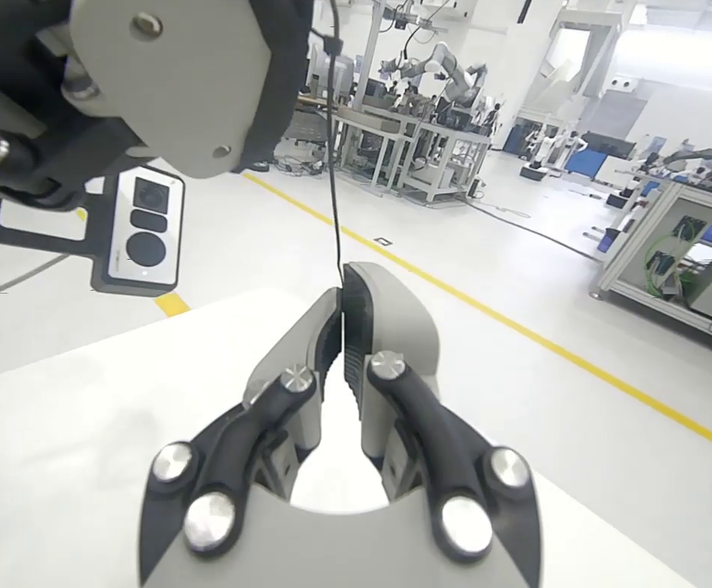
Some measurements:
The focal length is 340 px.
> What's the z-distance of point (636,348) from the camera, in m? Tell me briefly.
The camera is 2.18 m from point (636,348).
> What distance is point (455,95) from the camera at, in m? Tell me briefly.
It's 3.40 m away.
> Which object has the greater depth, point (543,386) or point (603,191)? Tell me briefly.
It's point (603,191).
